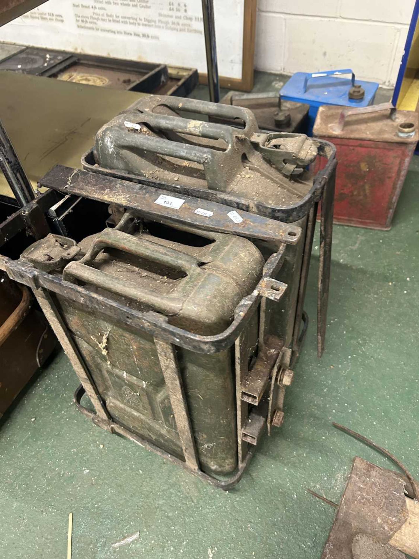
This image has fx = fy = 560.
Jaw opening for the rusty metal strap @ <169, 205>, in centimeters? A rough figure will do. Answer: approximately 4 cm
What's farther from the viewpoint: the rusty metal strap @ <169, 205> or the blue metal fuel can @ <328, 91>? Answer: the blue metal fuel can
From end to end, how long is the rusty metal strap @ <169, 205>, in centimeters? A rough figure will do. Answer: approximately 38 cm
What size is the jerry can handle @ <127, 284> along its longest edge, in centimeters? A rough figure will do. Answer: approximately 17 cm
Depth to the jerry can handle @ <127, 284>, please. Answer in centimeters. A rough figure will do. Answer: approximately 72 cm
